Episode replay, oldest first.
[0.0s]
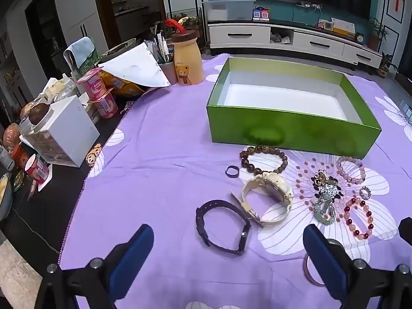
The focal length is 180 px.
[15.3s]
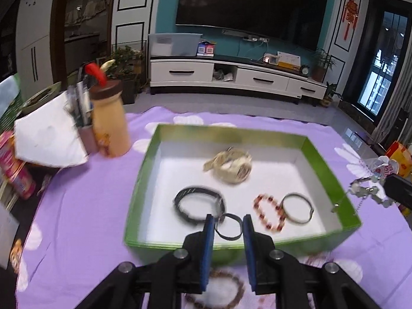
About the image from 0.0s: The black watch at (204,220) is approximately 6 centimeters in width.
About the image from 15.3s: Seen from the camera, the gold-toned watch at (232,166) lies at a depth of 28 centimeters.
